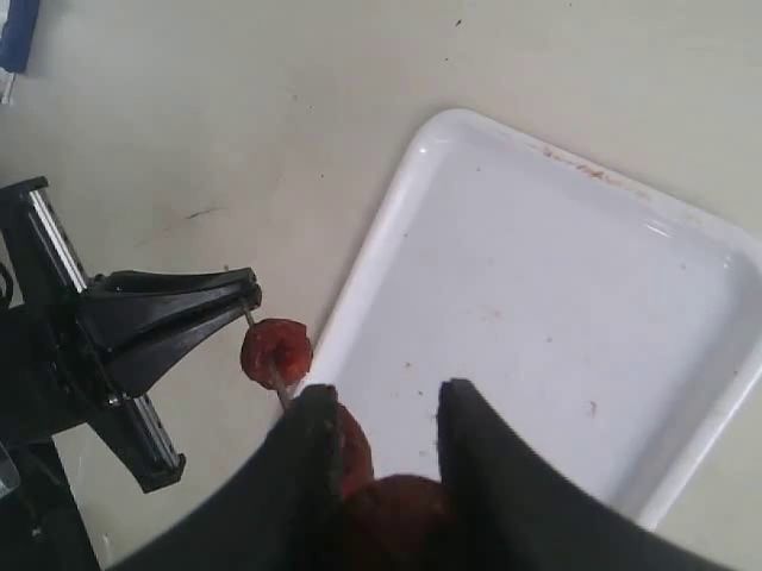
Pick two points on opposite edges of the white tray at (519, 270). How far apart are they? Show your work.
Real size: about 19.4 cm
Edge pixels: (357, 261), (723, 426)
Size in pixels = sqrt((723 - 357)^2 + (426 - 261)^2) = 401 px
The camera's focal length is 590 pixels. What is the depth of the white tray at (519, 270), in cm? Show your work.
Depth = focal length * real size / size in pixels = 590 * 19.4 / 401 = 28.5 cm
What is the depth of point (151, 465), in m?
0.248
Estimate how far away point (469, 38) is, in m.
0.312
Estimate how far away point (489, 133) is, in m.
0.287
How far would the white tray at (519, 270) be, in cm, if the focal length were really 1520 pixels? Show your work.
Depth = focal length * real size / size in pixels = 1520 * 19.4 / 401 = 73.5 cm
